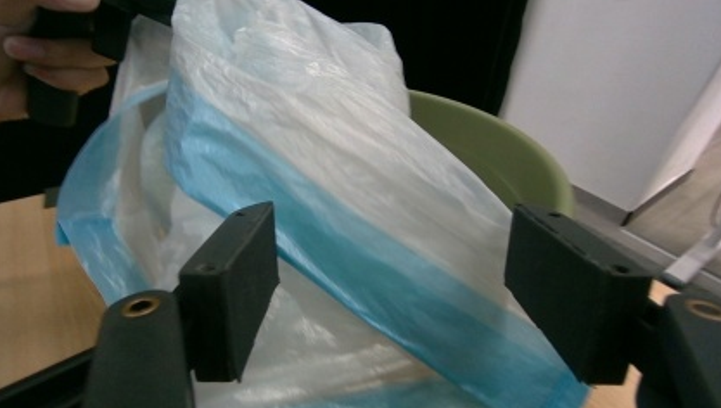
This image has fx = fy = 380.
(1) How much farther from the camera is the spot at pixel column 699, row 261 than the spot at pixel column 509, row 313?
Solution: Approx. 127.1cm.
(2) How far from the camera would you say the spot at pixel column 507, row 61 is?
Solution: Approx. 169.1cm.
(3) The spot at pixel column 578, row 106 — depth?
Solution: Approx. 159.9cm.
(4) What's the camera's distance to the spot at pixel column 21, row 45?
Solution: Approx. 21.1cm.
